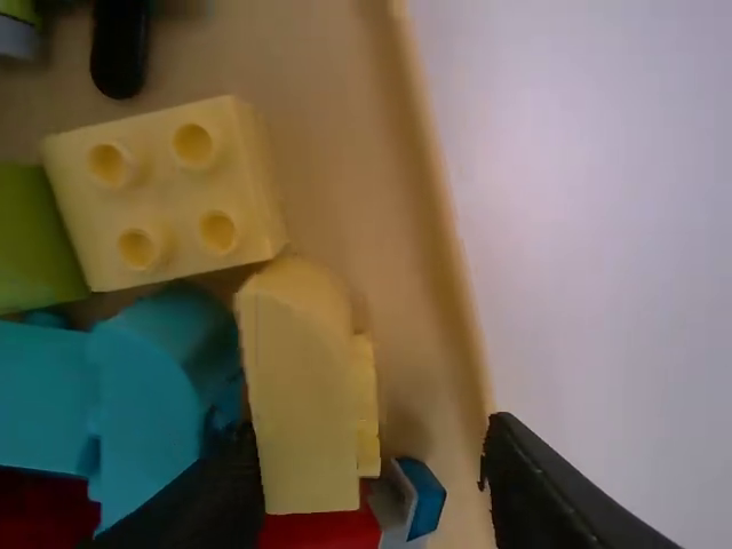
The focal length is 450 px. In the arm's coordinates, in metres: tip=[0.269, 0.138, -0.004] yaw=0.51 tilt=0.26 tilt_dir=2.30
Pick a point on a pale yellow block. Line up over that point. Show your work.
Pale yellow block: pixel (166, 197)
Spot straight below the gripper: (378, 440)
Offset right in the picture ≈ -0.041 m
Offset up in the picture ≈ 0.052 m
Picture right, in the arm's axes = (cos(yaw), sin(yaw)) = (cos(0.51), sin(0.51)) = (0.873, 0.488)
Picture up, in the arm's axes = (-sin(yaw), cos(yaw)) = (-0.488, 0.873)
Move = offset right × picture right + offset up × picture up = -0.041 × (0.873, 0.488) + 0.052 × (-0.488, 0.873) = (-0.061, 0.025) m
Goal = tip + move = (0.269, 0.138) + (-0.061, 0.025) = (0.208, 0.163) m
Distance to move = √((-0.061)² + 0.025²) = 0.066 m
Lined up to begin with (within 0.02 m)? 0.066 ≥ 0.02, so no
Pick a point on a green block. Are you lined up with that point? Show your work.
Green block: pixel (41, 275)
Spot straight below the gripper: (378, 440)
Offset right in the picture ≈ -0.070 m
Offset up in the picture ≈ 0.035 m
Picture right, in the arm's axes = (cos(yaw), sin(yaw)) = (cos(0.51), sin(0.51)) = (0.873, 0.488)
Picture up, in the arm's axes = (-sin(yaw), cos(yaw)) = (-0.488, 0.873)
Move = offset right × picture right + offset up × picture up = -0.070 × (0.873, 0.488) + 0.035 × (-0.488, 0.873) = (-0.078, -0.004) m
Goal = tip + move = (0.269, 0.138) + (-0.078, -0.004) = (0.191, 0.134) m
Distance to move = √((-0.078)² + (-0.004)²) = 0.078 m
Lined up (within 0.02 m)? 0.078 ≥ 0.02, so no
